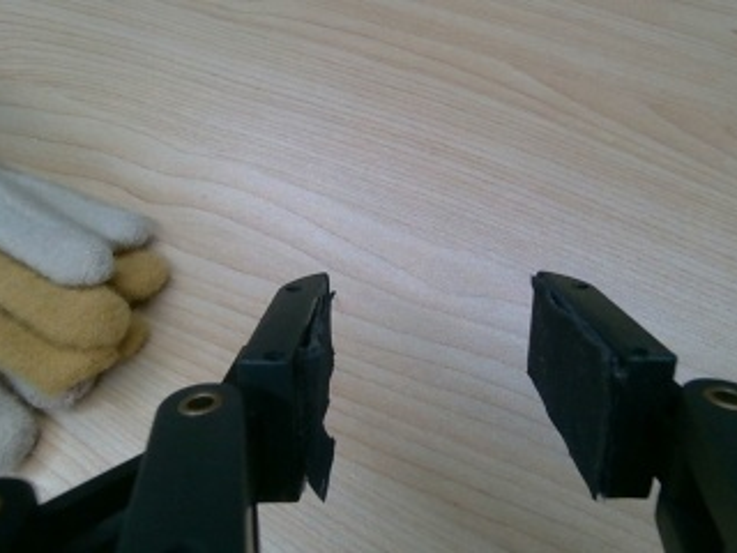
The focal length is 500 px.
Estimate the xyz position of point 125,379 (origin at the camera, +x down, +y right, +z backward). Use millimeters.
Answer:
(37, -87, -183)

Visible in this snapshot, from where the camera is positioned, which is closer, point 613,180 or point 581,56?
point 613,180

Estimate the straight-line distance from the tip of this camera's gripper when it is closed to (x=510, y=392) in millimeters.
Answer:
72

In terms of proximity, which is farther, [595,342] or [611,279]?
[611,279]

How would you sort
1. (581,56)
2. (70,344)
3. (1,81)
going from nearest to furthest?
1. (70,344)
2. (581,56)
3. (1,81)

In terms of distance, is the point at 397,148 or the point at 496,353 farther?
the point at 397,148

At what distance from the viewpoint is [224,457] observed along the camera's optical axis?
2.29 inches

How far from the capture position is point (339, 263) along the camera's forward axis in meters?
0.192

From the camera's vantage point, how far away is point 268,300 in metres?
0.189

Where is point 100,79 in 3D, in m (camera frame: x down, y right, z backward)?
(-0.096, -0.130, -0.247)

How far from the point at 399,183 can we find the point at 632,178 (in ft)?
0.303

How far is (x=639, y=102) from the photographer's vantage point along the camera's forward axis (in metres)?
0.208

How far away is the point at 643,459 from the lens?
7.1 centimetres

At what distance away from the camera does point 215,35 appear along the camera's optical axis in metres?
0.251

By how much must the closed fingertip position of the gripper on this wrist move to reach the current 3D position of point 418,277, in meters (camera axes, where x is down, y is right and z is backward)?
(-0.006, 0.005, -0.075)

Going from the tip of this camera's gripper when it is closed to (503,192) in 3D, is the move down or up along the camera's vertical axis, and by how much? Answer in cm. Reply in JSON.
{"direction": "up", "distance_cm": 4.0}

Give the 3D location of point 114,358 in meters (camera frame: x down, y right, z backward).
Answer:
(0.028, -0.086, -0.173)

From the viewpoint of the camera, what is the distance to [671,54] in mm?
217

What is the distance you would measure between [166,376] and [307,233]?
7.3cm

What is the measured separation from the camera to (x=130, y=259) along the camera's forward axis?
19.0 cm

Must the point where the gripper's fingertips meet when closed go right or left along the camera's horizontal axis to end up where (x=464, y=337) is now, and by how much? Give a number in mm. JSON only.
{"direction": "right", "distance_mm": 20}

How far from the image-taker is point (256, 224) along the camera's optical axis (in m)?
0.203

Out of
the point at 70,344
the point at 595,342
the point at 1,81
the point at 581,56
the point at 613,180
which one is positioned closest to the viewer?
the point at 595,342

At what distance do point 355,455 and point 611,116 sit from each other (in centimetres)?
17.1

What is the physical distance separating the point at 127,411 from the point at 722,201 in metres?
0.232

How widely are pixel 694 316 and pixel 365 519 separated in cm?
13.1

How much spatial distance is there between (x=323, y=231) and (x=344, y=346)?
48mm
